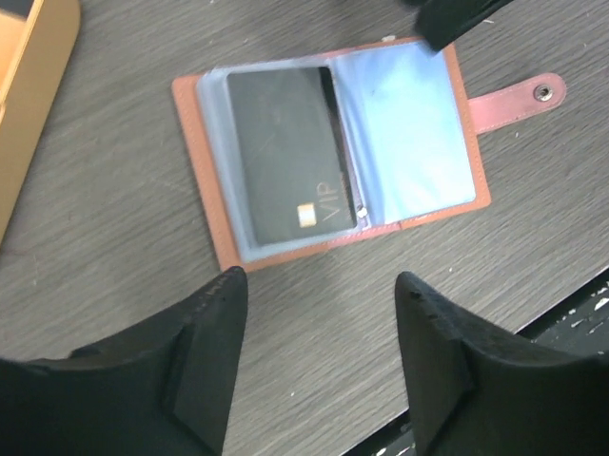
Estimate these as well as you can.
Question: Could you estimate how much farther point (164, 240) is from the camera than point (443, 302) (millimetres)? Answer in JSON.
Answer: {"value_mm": 109}

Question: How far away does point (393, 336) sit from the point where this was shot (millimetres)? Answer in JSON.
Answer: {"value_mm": 235}

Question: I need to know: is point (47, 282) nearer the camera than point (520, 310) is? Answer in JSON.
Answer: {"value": true}

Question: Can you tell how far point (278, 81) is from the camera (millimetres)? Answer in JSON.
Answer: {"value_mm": 205}

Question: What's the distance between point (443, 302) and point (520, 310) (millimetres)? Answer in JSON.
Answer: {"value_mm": 174}

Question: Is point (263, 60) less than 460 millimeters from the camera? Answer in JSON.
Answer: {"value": true}

